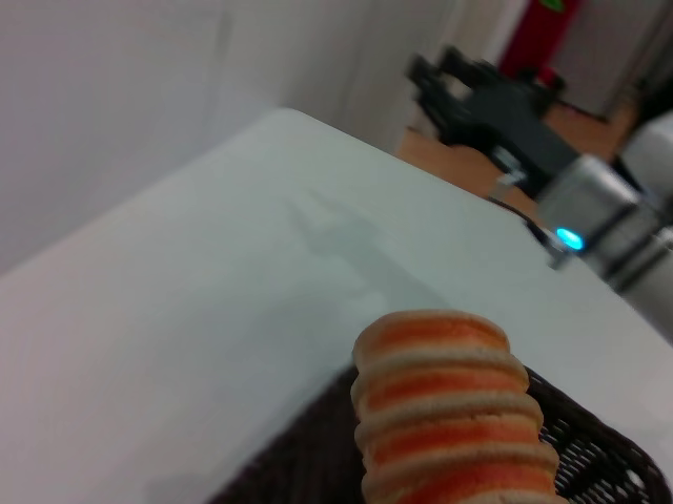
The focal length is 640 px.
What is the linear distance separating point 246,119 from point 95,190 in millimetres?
301

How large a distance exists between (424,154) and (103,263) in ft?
6.385

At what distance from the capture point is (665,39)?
10.466 ft

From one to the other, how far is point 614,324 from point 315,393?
416mm

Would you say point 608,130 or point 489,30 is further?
point 608,130

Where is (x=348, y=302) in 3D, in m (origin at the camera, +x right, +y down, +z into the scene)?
(0.021, 0.054, 0.712)

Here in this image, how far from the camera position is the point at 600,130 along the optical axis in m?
3.368

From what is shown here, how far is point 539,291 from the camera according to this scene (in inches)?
32.06

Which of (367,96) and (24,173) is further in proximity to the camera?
(367,96)

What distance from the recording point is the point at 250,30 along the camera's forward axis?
0.821 metres

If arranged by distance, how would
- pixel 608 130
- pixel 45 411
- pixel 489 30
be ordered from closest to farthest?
1. pixel 45 411
2. pixel 489 30
3. pixel 608 130

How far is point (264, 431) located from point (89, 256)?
26.7 cm

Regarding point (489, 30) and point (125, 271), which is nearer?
point (125, 271)

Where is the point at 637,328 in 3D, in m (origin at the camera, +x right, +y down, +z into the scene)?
(0.383, 0.091, 0.804)

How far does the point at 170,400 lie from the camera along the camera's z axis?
55.6cm

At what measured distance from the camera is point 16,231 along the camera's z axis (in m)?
0.606

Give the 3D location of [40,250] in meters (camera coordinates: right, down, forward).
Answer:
(-0.288, -0.004, 0.646)

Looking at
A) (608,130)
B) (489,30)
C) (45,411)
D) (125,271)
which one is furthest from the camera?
(608,130)

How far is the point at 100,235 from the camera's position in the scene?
69.3cm

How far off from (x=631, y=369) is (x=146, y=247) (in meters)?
0.564

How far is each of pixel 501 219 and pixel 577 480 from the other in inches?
17.68

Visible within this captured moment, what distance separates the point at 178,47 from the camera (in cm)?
70.0

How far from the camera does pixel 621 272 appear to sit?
42.9cm
